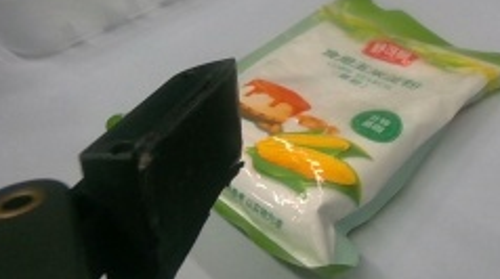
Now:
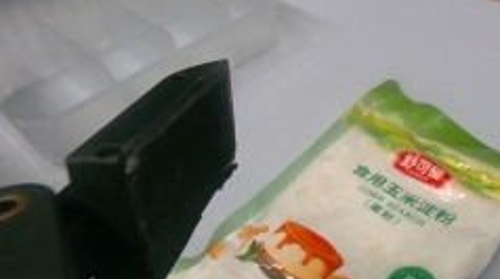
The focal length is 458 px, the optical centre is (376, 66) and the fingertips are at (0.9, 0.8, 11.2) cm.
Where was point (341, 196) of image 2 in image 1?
[310, 67]
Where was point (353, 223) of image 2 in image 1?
[322, 84]
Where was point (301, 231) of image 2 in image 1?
[270, 86]
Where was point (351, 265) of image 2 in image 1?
[319, 109]
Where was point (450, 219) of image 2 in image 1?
[416, 86]
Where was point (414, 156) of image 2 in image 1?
[383, 43]
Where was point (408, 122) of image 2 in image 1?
[378, 22]
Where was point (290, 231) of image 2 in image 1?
[259, 85]
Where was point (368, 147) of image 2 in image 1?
[338, 38]
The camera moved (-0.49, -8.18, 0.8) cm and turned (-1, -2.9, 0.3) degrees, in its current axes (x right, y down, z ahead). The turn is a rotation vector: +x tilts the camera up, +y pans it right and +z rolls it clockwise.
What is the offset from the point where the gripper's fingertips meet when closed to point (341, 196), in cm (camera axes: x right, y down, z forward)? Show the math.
In image 1: (310, 67)
Lens distortion: small
Without the rotation = (310, 67) rotated by (1, 2.9, -0.3) degrees = (333, 59)
Parallax in y = 59 − 196 = -137 px
Pixels from centre = 59 − 66 = -7 px
Depth = (focal length × move down − pixels from centre × move ahead) ÷ parallax = (458 × (-8.18) − (-7) × 0.8) ÷ (-137) = (-3746.44 − (-5.6)) ÷ (-137) = -3740.84 ÷ (-137) = 27.3 cm
Right of the camera = (x − centre x) × depth ÷ focal length = (341 − 376) × 27.3 ÷ 458 = -2.1 cm
Down from the camera = (y − centre y) × depth ÷ focal length = (196 − 66) × 27.3 ÷ 458 = 7.7 cm
From the fingertips = (right, down, depth) − fingertips = (-2.1, 7.7, 27.3) − (0.9, 0.8, 11.2) = (-3.0, 6.9, 16.1) cm
Between the fingers? no
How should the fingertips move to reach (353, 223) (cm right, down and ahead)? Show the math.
In image 1: (322, 84)
Lens distortion: small
Without the rotation = (322, 84) rotated by (1, 2.9, -0.3) degrees = (345, 76)
Parallax in y = 76 − 223 = -147 px
Pixels from centre = 76 − 66 = 10 px
Depth = (focal length × move down − pixels from centre × move ahead) ÷ parallax = (458 × (-8.18) − 10 × 0.8) ÷ (-147) = (-3746.44 − 8) ÷ (-147) = -3754.44 ÷ (-147) = 25.5 cm
Right of the camera ≈ -1.2 cm
Down from the camera ≈ 8.9 cm
From the fingertips = (right, down, depth) − fingertips = (-1.2, 8.9, 25.5) − (0.9, 0.8, 11.2) = (-2.1, 8.1, 14.3) cm
Between the fingers? no
